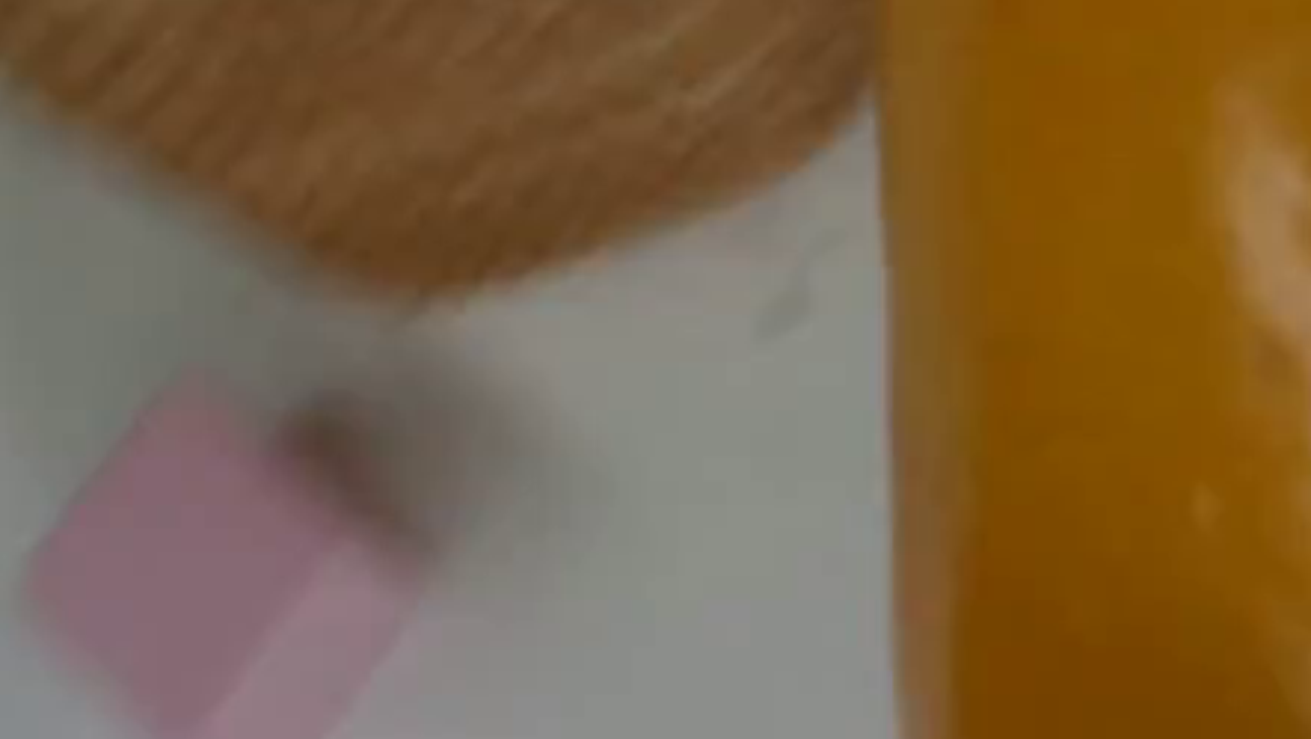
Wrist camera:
Input: Which way, left or right, should you tell someone standing in front of the camera and facing it to turn so the pink cube at pixel (218, 580) is straight ahead?
Output: right
Input: Does the pink cube at pixel (218, 580) fall inside the right half of the frame?
Output: no
